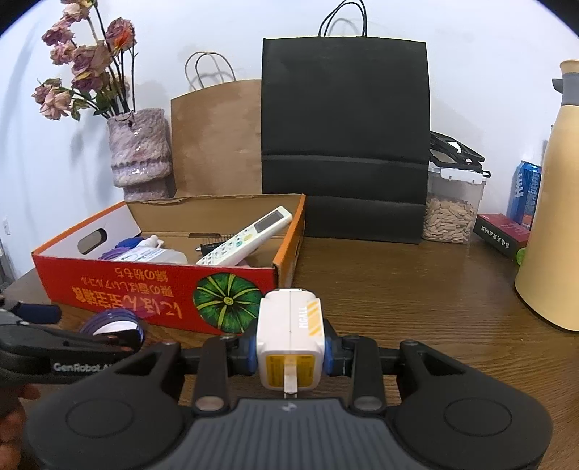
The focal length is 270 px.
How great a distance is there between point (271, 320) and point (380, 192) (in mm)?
315

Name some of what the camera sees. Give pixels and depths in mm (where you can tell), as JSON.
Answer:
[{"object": "blue can", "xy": [526, 191]}, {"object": "white plug charger", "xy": [290, 325], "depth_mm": 117}, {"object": "black bag", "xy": [343, 144], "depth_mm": 356}, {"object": "brown paper bag", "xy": [217, 144], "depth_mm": 431}, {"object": "dark red box", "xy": [501, 232], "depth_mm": 354}, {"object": "cream jug", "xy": [554, 217]}]

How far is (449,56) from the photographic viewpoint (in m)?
0.326

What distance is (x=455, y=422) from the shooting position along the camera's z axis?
43 millimetres

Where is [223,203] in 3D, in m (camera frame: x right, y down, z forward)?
(-0.104, -0.089, 0.399)

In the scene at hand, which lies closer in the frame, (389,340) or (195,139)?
(389,340)

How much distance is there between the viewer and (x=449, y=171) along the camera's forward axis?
1.093 ft

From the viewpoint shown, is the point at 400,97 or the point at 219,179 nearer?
the point at 400,97

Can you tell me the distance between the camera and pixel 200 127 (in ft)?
1.416

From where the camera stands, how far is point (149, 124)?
16.14 inches

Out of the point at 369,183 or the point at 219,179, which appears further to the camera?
the point at 219,179

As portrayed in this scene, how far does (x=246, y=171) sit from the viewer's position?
437 millimetres

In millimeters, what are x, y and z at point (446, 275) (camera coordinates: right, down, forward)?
(199, 18, 302)

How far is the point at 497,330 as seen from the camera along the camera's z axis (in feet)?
0.669

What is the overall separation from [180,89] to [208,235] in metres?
0.339

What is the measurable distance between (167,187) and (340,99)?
39.0 centimetres

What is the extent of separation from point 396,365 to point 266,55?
427 mm

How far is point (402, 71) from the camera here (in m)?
0.287
